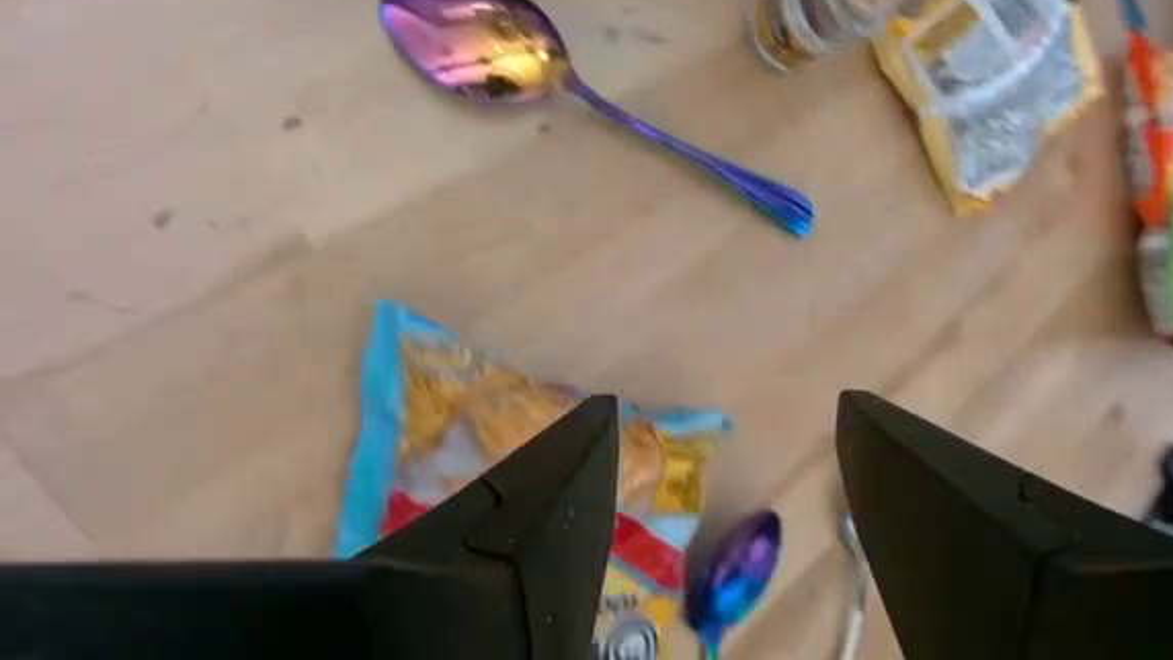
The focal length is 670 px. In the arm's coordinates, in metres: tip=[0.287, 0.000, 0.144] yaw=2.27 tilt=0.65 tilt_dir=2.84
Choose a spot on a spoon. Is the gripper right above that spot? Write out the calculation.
Spoon: pixel (726, 589)
Going straight down, the gripper lands at: (489, 354)
Error right in the picture ~ 0.103 m
Error up in the picture ~ -0.105 m
Picture right, in the arm's axes = (cos(yaw), sin(yaw)) = (cos(2.27), sin(2.27)) = (-0.644, 0.765)
Picture up, in the arm's axes = (-sin(yaw), cos(yaw)) = (-0.765, -0.644)
Move = error right * picture right + error up * picture up = 0.103 * (-0.644, 0.765) + (-0.105) * (-0.765, -0.644) = (0.014, 0.146) m
Goal = tip + move = (0.287, 0.000) + (0.014, 0.146) = (0.301, 0.146) m
Length of the move = sqrt(0.014**2 + 0.146**2) = 0.147 m
Lined up (within 0.02 m)? 0.147 >= 0.02, so no
